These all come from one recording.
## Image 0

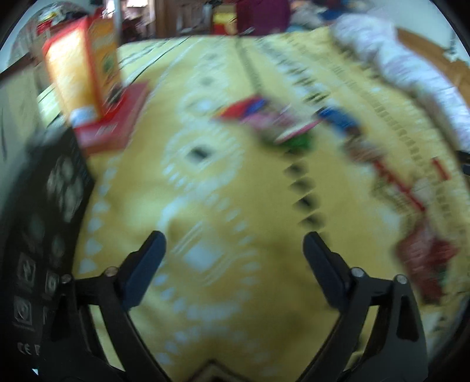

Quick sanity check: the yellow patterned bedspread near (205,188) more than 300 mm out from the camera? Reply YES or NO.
NO
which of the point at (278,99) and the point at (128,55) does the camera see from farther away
point at (128,55)
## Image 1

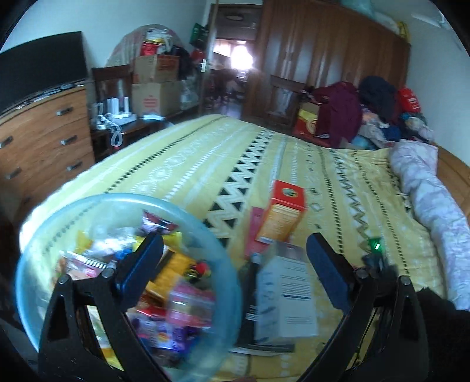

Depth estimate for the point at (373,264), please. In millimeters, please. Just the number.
287
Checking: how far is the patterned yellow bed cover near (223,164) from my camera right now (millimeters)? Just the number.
694
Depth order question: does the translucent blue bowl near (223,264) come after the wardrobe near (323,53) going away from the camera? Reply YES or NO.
NO
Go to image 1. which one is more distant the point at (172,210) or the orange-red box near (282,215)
orange-red box near (282,215)
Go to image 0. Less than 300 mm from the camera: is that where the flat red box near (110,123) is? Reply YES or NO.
YES
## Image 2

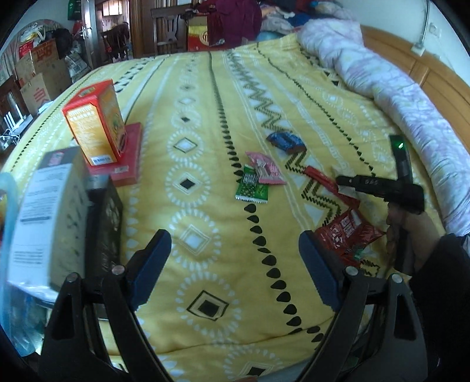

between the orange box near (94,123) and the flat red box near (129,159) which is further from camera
flat red box
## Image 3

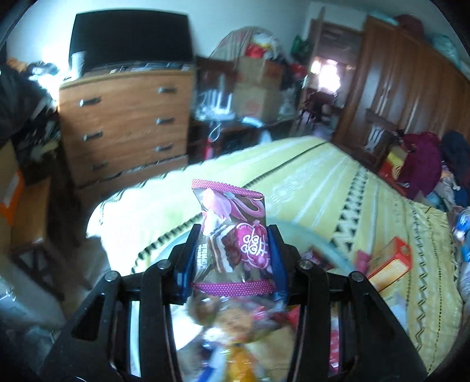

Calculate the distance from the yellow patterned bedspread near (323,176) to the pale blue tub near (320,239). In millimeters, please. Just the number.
531
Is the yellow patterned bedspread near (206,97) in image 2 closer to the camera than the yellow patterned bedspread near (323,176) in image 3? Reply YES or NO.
YES
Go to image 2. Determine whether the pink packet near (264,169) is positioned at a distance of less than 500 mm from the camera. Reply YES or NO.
YES
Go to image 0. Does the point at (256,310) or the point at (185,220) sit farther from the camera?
point at (185,220)
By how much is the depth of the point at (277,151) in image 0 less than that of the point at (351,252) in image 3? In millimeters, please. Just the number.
239
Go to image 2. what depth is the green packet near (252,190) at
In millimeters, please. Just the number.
286
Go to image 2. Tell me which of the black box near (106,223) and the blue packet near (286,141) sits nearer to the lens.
black box
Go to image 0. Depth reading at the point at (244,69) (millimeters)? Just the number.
355
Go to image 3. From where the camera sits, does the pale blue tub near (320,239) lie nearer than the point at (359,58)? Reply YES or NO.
YES
